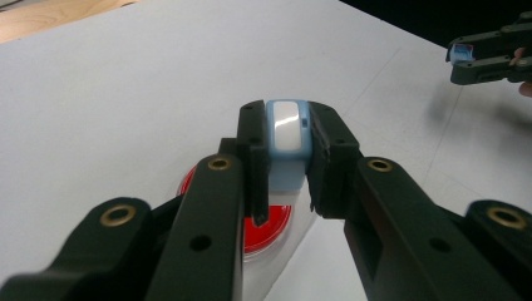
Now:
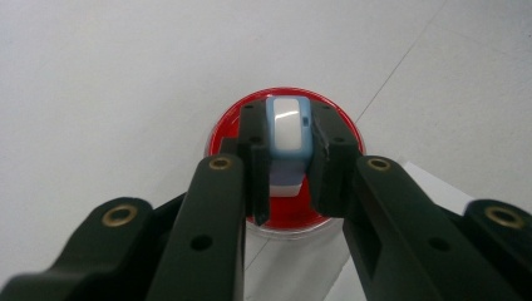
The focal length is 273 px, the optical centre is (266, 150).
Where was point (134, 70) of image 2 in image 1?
[121, 125]
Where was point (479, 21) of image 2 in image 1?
[375, 119]
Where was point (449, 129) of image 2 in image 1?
hidden
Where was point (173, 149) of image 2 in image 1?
[149, 190]
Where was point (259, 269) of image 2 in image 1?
hidden
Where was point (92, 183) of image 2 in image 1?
[75, 213]
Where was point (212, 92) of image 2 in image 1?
[184, 148]
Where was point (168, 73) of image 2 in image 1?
[150, 130]
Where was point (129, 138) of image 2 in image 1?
[112, 179]
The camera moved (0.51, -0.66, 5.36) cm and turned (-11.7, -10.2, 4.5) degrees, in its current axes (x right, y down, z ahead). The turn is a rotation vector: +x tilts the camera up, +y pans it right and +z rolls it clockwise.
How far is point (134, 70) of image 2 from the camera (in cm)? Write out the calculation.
Same point in image 1: (121, 125)
Lens distortion: small
Corrected for the turn = (121, 125) rotated by (11.7, 10.2, -4.5) degrees = (171, 80)
Parallax in x = 171 - 134 = 37 px
Pixels from centre = 171 - 266 = -95 px
Depth = (focal length * move right - pixels from centre * move ahead) / parallax = (273 * 0.51 - (-95) * 5.36) / 37 = (139.23 - (-509.2)) / 37 = 648.43 / 37 = 17.5 cm
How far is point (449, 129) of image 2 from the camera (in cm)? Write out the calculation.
Same point in image 1: hidden, so can't triangulate
Depth: about 15.0 cm
